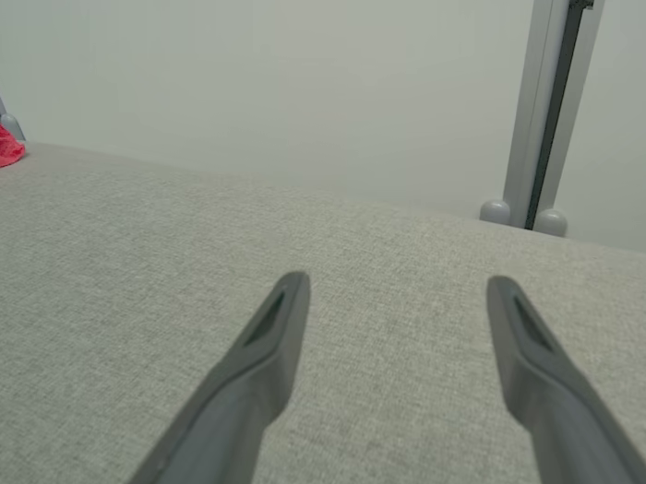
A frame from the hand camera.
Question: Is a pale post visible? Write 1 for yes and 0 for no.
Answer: 1

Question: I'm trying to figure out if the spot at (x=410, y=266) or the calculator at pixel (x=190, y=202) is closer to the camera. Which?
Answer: no calculator in this image

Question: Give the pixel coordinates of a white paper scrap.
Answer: not in this picture

